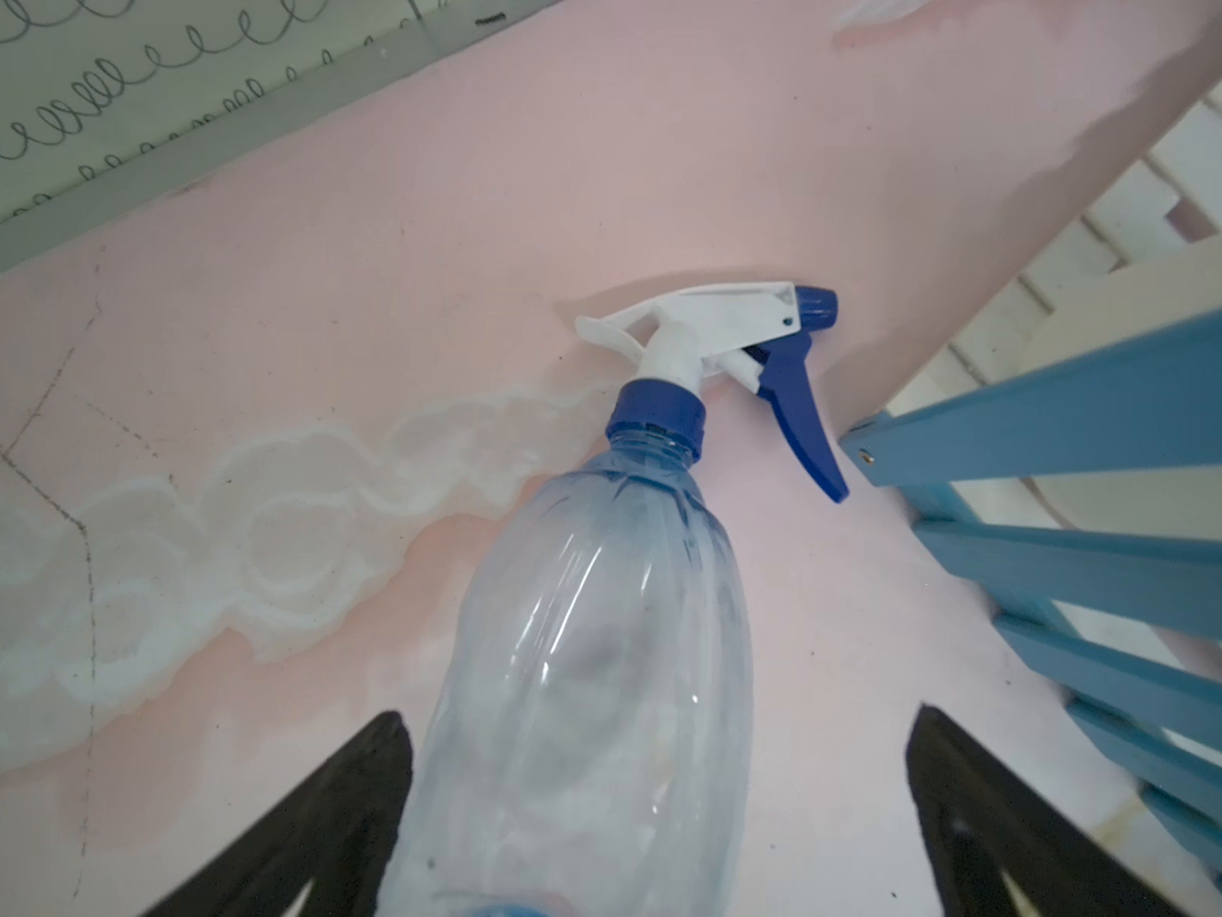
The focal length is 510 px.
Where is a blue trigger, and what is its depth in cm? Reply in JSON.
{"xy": [783, 354], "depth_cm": 17.4}
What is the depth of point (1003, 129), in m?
0.199
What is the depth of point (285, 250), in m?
0.196
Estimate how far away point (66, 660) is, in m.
0.182
